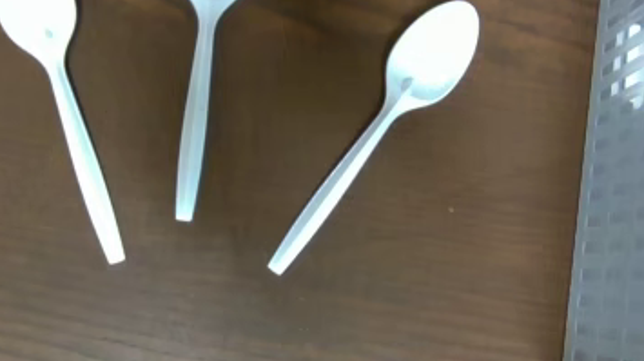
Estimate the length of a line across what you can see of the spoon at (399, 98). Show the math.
Actual size ≈ 17.1 cm
Edges: (271, 270), (470, 4)
Size in pixels = √((470 − 271)² + (270 − 4)²) = 332 px
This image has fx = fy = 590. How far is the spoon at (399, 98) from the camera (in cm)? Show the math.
Depth = focal length × actual size ÷ size in pixels = 590 × 17.1 ÷ 332 = 30.4 cm
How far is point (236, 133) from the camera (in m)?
0.299
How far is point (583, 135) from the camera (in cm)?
31.8
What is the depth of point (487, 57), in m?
0.317
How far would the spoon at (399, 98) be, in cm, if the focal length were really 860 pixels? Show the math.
Depth = focal length × actual size ÷ size in pixels = 860 × 17.1 ÷ 332 = 44.3 cm
